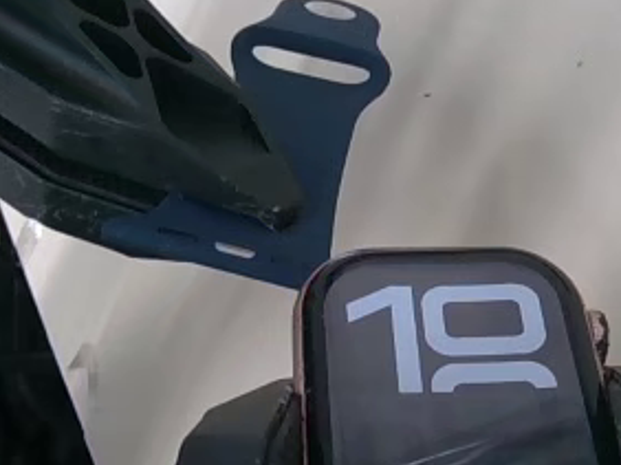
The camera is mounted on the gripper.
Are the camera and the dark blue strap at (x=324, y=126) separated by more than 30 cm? No.
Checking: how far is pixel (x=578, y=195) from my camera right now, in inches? About 7.0 in.
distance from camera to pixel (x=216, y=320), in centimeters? About 29.2 cm.
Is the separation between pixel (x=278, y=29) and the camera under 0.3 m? Yes.
